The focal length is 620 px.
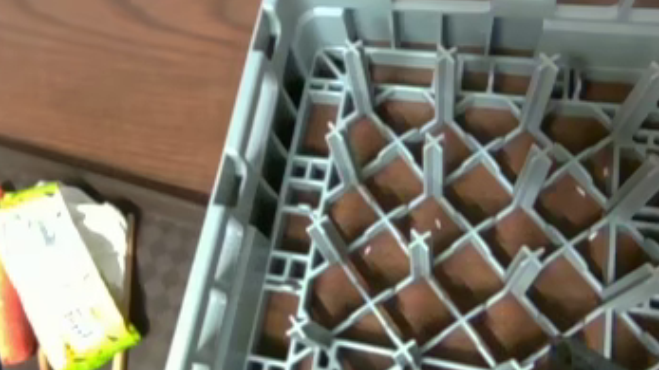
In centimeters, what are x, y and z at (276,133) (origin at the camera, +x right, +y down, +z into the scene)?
(-3.5, -3.3, 39.4)

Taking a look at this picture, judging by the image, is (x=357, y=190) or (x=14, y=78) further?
(x=14, y=78)

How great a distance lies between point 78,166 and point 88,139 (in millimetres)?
22

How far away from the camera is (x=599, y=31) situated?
1.222 feet

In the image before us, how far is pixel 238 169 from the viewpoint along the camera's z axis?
1.127 feet

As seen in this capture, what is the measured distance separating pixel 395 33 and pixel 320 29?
5.0 centimetres

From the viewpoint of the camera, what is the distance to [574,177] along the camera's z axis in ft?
1.280

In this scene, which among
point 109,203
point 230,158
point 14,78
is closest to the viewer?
point 230,158

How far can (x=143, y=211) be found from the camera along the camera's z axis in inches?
16.72

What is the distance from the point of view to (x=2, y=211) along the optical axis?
1.324ft

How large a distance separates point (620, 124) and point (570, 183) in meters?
0.044

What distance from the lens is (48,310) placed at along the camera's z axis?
0.382m

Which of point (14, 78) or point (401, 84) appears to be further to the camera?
point (14, 78)

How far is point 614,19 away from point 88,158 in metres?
0.364

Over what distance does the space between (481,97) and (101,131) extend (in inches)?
10.93

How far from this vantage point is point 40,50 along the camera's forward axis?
495mm

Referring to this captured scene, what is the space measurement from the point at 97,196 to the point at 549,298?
30.7cm

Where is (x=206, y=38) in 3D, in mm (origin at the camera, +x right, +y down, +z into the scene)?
(-97, -114, 471)

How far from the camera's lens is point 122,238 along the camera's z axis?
409mm

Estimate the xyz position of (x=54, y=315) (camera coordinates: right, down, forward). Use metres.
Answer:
(-0.176, 0.084, 0.381)

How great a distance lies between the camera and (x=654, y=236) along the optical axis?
0.370 metres

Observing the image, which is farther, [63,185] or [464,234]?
[63,185]

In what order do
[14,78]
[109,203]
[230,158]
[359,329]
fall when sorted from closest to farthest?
[230,158] → [359,329] → [109,203] → [14,78]
